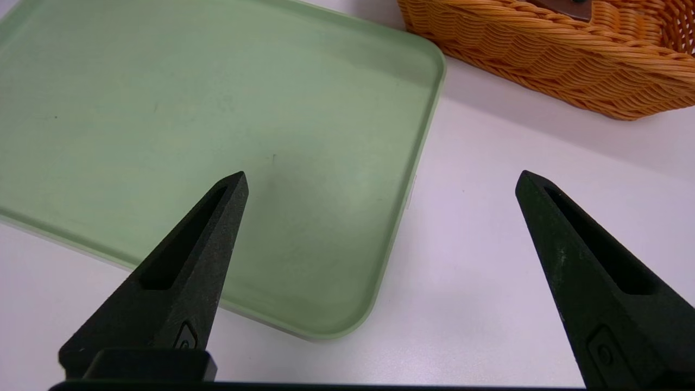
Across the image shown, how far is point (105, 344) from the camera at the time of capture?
0.060 m

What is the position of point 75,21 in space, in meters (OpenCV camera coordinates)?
(-0.257, -0.165, 0.326)

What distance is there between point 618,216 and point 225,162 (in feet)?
1.032

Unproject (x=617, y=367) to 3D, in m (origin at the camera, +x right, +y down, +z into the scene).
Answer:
(0.053, 0.034, 0.069)

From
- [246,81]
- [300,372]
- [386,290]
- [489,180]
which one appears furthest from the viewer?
[246,81]

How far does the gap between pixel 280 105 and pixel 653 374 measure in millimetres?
287

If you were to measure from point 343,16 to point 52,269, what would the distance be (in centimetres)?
31.4

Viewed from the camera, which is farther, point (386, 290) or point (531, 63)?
point (531, 63)

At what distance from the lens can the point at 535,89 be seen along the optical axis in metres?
0.317

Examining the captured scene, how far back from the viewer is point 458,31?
0.960 ft

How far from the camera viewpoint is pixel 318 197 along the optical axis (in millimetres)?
272

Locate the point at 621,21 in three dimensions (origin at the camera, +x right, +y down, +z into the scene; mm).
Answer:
(262, -171, 337)

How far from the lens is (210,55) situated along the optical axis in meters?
0.318

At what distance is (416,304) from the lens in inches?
9.68

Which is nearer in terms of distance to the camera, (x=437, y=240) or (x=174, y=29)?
(x=437, y=240)

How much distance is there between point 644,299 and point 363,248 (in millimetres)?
195

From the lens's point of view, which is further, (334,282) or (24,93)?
(24,93)

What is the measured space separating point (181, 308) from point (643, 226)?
0.333 metres

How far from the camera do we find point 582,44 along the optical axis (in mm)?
233

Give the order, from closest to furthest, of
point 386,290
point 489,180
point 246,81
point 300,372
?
1. point 300,372
2. point 386,290
3. point 489,180
4. point 246,81

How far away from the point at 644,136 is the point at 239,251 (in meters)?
0.354

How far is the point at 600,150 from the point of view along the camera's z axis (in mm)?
299
